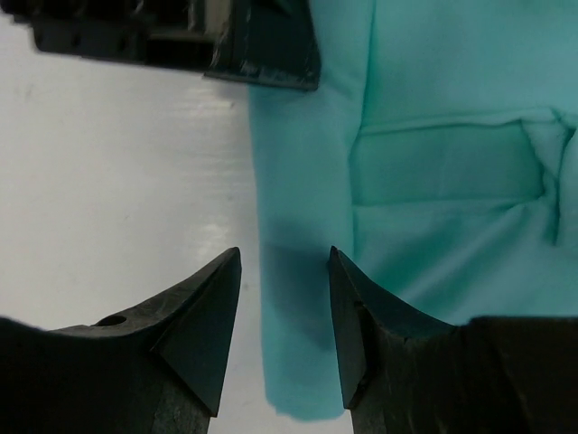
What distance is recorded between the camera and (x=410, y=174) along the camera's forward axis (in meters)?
0.173

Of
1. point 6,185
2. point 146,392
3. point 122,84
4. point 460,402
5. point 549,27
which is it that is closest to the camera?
point 460,402

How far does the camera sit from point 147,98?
0.617 ft

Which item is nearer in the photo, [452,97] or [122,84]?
[452,97]

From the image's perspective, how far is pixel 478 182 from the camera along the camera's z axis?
6.61 inches

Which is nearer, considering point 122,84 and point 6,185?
point 122,84

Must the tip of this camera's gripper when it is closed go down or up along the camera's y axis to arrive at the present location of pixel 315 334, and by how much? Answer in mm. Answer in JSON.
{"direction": "down", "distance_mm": 39}

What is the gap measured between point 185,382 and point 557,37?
0.622 ft

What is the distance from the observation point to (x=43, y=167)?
0.207 m

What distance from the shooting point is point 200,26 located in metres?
0.069

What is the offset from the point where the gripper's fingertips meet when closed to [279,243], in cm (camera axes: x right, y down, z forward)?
(-0.3, -0.5, 1.9)

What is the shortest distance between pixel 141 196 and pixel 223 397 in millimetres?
133

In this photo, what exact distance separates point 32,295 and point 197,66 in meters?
0.226

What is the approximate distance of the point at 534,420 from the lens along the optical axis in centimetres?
2.9

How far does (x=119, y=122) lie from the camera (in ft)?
0.635

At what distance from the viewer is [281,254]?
0.556 ft

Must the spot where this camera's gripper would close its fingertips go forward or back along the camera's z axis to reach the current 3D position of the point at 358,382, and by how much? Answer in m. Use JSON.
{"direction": "back", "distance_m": 0.071}

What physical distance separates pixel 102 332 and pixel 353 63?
13.9 centimetres

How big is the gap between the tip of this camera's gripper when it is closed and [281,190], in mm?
34

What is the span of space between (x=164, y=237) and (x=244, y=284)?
0.053 metres

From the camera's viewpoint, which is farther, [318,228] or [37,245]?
[37,245]

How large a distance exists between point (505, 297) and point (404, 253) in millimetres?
53

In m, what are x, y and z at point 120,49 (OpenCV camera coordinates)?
(-0.040, -0.038, 0.080)

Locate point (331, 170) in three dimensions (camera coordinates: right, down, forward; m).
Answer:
(0.016, -0.020, 0.163)

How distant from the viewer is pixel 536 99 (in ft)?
0.499

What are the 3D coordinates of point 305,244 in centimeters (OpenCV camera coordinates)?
(0.4, 1.4, 16.7)

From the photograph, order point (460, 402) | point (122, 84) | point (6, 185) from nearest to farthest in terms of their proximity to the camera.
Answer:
point (460, 402) < point (122, 84) < point (6, 185)
